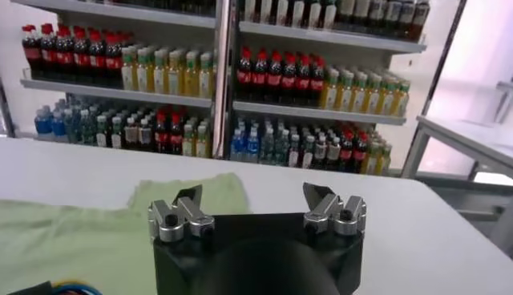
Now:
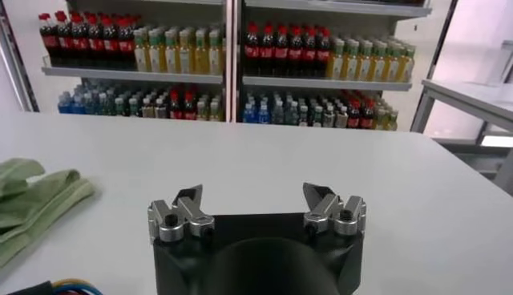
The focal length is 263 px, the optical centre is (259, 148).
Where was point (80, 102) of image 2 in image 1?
[59, 117]
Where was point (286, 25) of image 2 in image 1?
[280, 52]
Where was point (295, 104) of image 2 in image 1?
[286, 132]
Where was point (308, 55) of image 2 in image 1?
[301, 84]
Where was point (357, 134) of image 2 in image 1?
[349, 179]
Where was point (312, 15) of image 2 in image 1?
[307, 44]
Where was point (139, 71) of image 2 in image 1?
[124, 90]
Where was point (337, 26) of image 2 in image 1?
[331, 57]
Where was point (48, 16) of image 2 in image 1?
[33, 28]
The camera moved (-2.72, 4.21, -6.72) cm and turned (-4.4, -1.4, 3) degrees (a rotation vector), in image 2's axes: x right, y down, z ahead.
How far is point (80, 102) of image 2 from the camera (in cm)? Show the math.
In image 1: (59, 117)
Lens distortion: small
Without the rotation = (59, 117) rotated by (4.4, 1.4, -3) degrees = (65, 107)
Parallax in x = 65 - 80 = -15 px
Pixels from centre = 65 - 259 = -194 px
Depth = (focal length · move right - pixels from centre · move ahead) / parallax = (263 · (-2.72) - (-194) · (-6.72)) / (-15) = (-715.36 - 1303.68) / (-15) = -2019.04 / (-15) = 134.6 cm
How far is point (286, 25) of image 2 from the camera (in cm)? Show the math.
In image 1: (280, 52)
Lens distortion: small
Without the rotation = (280, 52) rotated by (4.4, 1.4, -3) degrees = (281, 27)
Parallax in x = 281 - 286 = -5 px, too small to triangulate
Depth ≈ 146.6 cm
